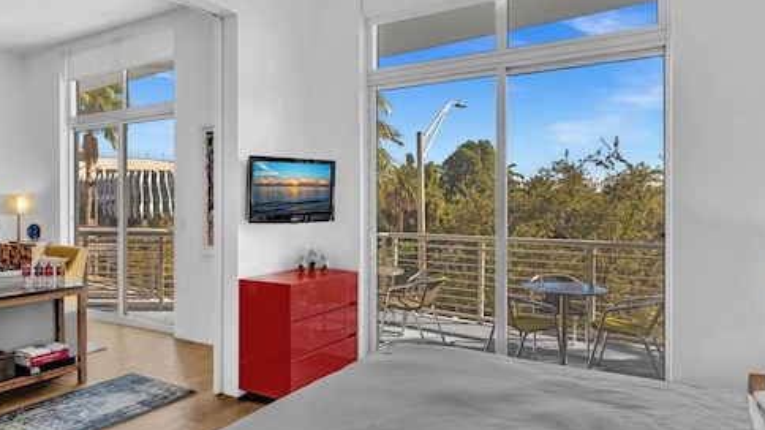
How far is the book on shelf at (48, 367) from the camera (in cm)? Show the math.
Endpoints: (15, 370), (75, 362)
Real size: about 40.3 cm
Size in pixels = sqrt((75 - 15)^2 + (370 - 362)^2) = 61 px
Focal length: about 560 px
Depth = focal length * real size / size in pixels = 560 * 40.3 / 61 = 370.0 cm
